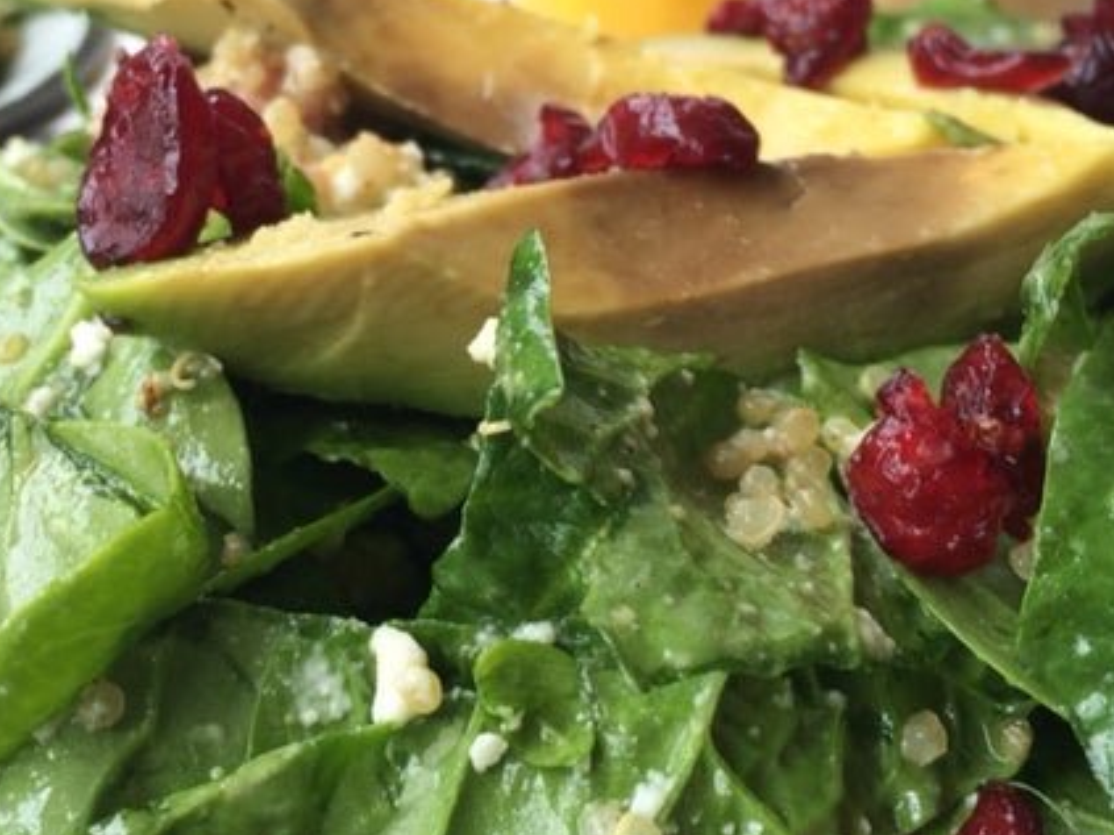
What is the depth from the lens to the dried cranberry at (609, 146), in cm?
15.7
